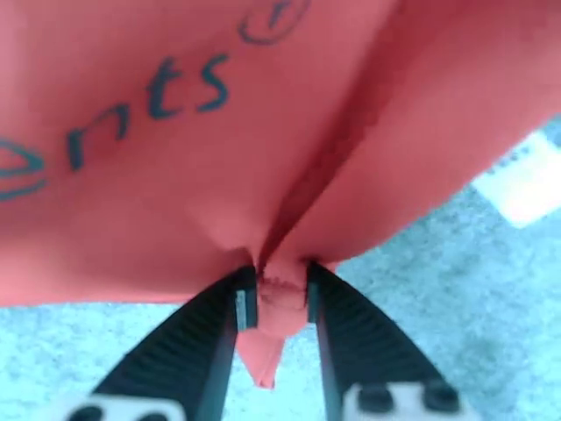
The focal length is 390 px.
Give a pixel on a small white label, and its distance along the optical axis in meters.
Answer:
(526,188), 0.132 meters

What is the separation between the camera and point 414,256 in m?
0.14

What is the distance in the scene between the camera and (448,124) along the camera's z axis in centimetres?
11.3

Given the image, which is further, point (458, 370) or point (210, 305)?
point (458, 370)

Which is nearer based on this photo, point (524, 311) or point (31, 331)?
point (31, 331)

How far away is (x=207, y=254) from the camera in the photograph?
0.415 ft

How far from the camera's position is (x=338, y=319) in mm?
102

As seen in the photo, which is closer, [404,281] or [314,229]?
[314,229]

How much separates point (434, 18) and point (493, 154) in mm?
45

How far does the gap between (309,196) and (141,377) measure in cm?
6.7

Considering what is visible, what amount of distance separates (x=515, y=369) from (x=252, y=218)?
0.492ft

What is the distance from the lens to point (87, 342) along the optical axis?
14.1cm

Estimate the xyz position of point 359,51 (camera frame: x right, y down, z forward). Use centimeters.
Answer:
(2.1, -4.2, 10.5)

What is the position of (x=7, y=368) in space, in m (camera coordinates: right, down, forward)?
(-0.098, 0.056, 0.142)

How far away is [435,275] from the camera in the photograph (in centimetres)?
15.0

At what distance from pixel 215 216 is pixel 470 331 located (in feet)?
0.40

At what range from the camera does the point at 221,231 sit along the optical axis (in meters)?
0.12

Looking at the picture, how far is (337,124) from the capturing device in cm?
11.6
